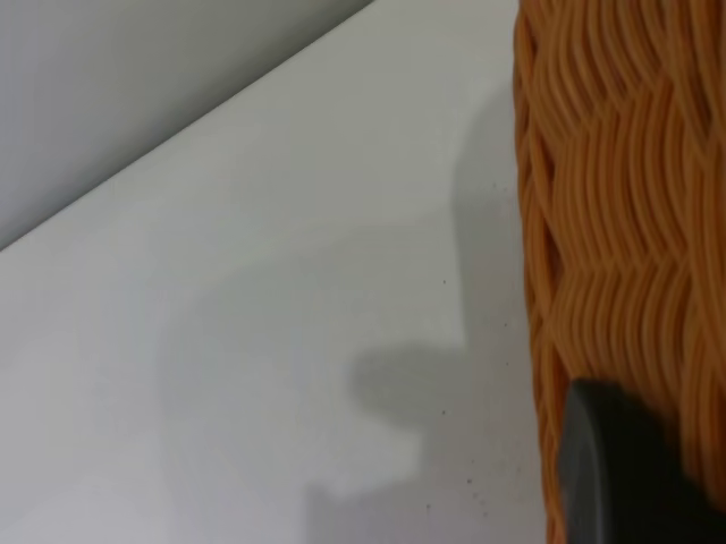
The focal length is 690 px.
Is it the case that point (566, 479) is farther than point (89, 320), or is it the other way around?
point (89, 320)

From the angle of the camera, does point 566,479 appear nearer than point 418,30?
Yes

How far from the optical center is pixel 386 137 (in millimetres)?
323

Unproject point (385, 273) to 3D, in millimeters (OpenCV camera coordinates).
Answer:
(6, -3, 305)

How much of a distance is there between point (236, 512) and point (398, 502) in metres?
0.068

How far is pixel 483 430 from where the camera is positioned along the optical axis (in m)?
0.282

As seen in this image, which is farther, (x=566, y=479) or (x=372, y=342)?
(x=372, y=342)

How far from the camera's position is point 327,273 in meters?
0.310

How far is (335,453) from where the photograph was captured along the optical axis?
28.9cm

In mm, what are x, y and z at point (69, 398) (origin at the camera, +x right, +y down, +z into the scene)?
(-135, 53, 315)

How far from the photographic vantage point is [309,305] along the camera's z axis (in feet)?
1.010

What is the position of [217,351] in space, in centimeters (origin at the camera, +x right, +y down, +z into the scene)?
(-6.8, 3.2, 30.9)

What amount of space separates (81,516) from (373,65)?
0.805 ft

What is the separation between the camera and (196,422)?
303mm

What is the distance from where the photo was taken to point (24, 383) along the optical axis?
1.051ft

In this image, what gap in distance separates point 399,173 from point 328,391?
0.103m

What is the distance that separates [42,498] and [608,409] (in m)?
0.274

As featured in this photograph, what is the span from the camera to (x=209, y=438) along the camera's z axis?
0.300m

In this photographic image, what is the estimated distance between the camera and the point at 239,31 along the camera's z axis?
1.157 feet

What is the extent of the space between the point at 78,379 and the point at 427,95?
20.6cm

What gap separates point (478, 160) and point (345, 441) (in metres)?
0.137
